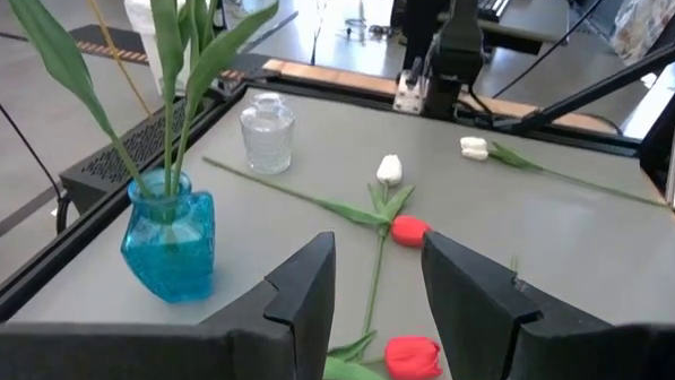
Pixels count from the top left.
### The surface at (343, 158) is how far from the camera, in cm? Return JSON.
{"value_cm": 54.9}

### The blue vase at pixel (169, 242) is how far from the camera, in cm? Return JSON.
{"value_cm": 29.2}

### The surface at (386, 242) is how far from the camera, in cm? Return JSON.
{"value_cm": 42.9}

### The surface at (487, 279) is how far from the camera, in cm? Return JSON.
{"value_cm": 7.3}

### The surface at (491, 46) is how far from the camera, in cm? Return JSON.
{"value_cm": 102.0}

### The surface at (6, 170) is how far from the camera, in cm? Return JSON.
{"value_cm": 177.8}

